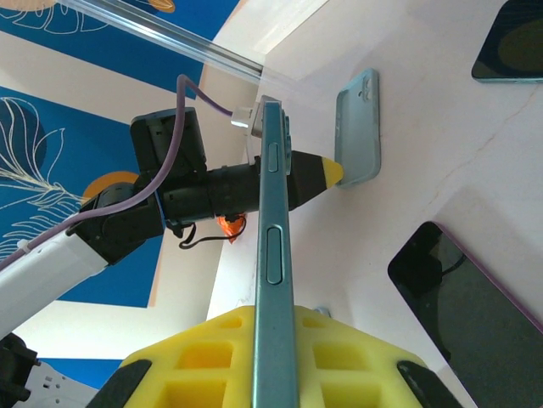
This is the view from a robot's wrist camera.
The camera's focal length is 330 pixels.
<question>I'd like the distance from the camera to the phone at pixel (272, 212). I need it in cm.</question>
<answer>approximately 9.2 cm</answer>
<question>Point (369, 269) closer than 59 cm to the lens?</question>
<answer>yes</answer>
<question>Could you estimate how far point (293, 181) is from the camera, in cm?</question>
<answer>approximately 35.3 cm</answer>
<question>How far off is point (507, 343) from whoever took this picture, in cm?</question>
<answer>approximately 22.3 cm</answer>
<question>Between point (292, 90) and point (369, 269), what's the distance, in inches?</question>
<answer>approximately 16.2 in</answer>
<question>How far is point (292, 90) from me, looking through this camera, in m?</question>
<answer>approximately 0.646 m</answer>
